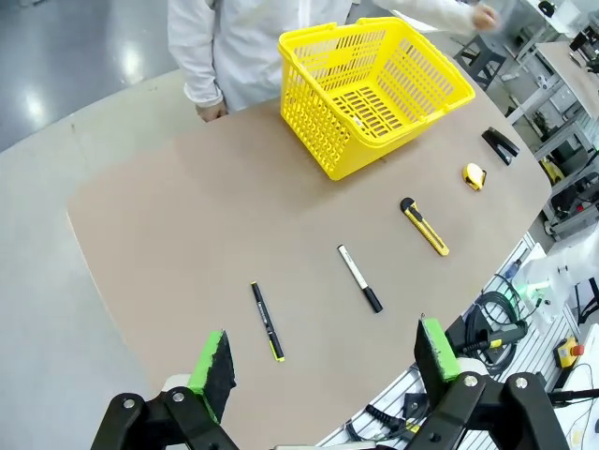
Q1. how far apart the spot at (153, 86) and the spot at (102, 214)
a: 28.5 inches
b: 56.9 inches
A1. b: 56.9 inches

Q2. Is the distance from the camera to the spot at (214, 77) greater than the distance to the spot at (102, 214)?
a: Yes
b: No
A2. a: Yes

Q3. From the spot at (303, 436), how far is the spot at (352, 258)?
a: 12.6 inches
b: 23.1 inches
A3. a: 12.6 inches

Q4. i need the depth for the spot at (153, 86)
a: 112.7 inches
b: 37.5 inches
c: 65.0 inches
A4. c: 65.0 inches

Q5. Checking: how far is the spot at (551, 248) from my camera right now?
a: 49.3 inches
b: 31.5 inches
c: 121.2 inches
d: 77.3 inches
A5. d: 77.3 inches

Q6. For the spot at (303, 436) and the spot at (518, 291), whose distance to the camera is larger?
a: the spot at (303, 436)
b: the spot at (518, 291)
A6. b: the spot at (518, 291)

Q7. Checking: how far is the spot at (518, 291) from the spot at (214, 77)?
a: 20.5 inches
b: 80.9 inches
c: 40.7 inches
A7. c: 40.7 inches

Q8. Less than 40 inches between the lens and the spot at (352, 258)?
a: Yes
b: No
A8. a: Yes

